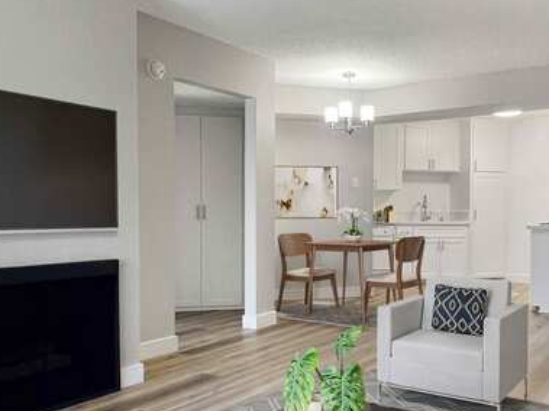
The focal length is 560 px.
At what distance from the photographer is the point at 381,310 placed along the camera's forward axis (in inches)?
128

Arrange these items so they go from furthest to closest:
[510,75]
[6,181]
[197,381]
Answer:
[510,75], [197,381], [6,181]

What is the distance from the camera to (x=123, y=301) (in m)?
3.68

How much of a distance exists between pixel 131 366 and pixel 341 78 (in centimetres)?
386

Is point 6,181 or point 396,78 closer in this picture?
point 6,181

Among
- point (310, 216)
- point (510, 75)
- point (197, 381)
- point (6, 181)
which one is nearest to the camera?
point (6, 181)

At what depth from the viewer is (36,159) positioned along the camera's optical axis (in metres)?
3.19

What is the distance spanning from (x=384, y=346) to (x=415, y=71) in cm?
351

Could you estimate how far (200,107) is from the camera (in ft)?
20.9

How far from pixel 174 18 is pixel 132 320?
7.48 ft

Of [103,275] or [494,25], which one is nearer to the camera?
[103,275]

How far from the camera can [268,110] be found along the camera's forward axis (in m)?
5.51

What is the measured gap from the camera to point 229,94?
5210 millimetres

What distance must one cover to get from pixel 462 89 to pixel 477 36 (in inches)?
54.6

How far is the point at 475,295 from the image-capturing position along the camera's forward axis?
325 centimetres

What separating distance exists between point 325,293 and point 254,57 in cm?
309

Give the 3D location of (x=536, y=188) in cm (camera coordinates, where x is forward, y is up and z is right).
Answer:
(859, 27, 417)

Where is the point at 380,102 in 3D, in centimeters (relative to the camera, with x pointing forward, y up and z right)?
(663, 122, 126)

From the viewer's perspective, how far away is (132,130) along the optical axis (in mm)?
3760

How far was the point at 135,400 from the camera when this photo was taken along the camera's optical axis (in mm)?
3423

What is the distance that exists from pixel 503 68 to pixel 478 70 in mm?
242

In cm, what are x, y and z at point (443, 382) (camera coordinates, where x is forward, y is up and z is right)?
(297, -97, 93)

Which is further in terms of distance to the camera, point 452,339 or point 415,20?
point 415,20
